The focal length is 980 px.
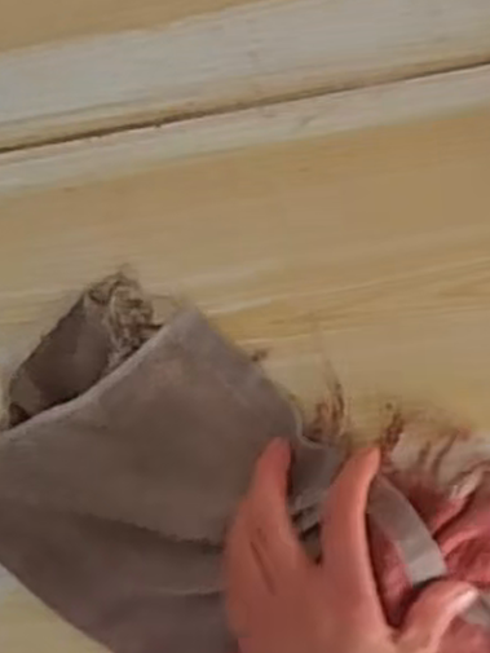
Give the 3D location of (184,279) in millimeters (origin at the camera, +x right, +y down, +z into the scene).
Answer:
(-32, -25, 516)

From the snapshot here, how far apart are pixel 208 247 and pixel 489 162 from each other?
151 mm

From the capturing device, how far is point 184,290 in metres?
0.516

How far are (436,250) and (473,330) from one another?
4.6 cm

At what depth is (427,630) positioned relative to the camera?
478 mm

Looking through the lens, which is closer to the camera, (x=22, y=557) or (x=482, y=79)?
(x=482, y=79)

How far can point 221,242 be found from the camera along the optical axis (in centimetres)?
51.1

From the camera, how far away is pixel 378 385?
50.8cm

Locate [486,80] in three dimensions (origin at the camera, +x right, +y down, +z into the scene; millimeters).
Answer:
(121, -123, 479)

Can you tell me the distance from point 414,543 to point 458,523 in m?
0.026

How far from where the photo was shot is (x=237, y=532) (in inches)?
19.08

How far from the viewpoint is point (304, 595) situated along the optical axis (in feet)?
1.520

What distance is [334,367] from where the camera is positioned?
0.511 meters

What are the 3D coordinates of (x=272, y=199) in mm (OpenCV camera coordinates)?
(14, -66, 504)

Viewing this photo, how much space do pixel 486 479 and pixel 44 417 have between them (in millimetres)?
231

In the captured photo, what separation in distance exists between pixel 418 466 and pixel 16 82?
0.292 meters

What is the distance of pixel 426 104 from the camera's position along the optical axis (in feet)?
1.592

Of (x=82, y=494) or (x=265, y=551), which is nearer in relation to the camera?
(x=265, y=551)

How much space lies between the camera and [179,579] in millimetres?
528

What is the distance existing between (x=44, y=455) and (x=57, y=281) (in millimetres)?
92
